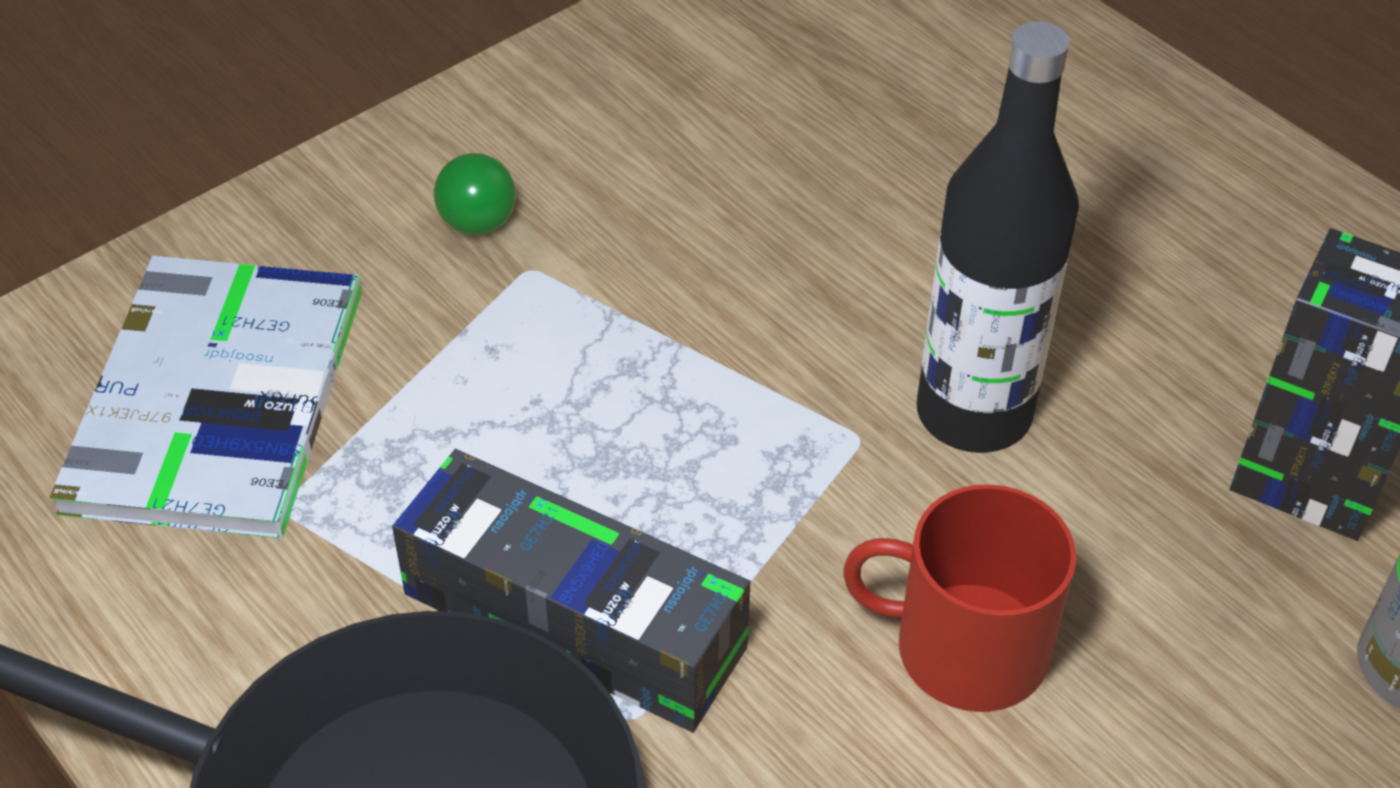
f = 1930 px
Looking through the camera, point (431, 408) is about 124.7 cm away.
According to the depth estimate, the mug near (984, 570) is 114.3 cm from the camera.
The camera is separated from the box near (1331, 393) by 111.2 cm.
